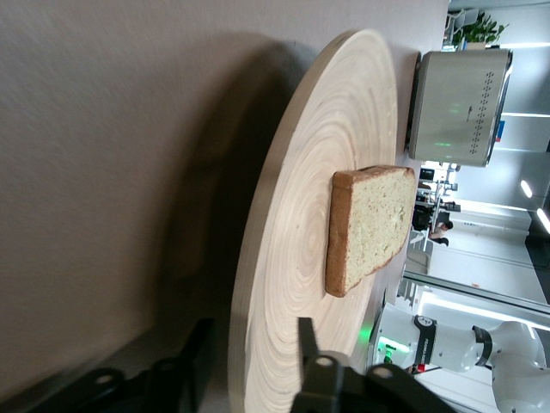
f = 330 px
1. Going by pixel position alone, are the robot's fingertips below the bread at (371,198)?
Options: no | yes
yes
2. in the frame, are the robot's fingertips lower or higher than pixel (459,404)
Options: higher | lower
higher
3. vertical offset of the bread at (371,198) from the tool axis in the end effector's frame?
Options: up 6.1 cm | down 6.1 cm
up 6.1 cm
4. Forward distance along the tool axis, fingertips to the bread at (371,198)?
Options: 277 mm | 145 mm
145 mm
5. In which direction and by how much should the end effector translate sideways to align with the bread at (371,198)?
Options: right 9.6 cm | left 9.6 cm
right 9.6 cm
